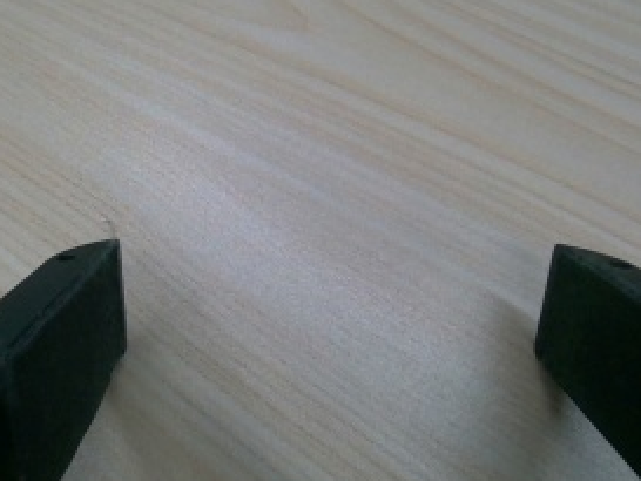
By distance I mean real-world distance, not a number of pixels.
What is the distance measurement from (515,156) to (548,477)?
7.1cm

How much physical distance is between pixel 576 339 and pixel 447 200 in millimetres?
46

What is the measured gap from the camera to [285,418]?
0.096 metres

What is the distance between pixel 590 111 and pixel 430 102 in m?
0.041

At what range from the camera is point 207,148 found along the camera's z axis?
0.403 ft

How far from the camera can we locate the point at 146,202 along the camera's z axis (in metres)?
0.115

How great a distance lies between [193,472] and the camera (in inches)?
3.56

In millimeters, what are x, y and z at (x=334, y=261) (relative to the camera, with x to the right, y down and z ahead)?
(3, 5, 111)

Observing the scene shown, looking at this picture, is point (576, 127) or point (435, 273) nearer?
point (435, 273)

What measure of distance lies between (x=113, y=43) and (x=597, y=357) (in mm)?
136

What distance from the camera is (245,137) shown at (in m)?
0.125

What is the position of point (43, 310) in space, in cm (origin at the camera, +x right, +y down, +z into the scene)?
(-3.4, 0.9, 6.0)

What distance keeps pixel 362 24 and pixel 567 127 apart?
6.2cm

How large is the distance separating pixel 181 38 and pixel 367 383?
0.345 feet

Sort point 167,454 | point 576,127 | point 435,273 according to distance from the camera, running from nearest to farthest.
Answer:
point 167,454 → point 435,273 → point 576,127

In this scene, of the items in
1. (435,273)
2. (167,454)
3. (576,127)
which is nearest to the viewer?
(167,454)

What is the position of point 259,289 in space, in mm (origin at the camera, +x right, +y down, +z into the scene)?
(-13, 10, 107)

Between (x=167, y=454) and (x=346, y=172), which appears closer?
(x=167, y=454)

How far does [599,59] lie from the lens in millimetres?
145

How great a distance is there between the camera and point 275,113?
12.9 cm

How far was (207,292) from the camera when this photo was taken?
0.347ft

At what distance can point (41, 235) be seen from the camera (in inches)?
4.30
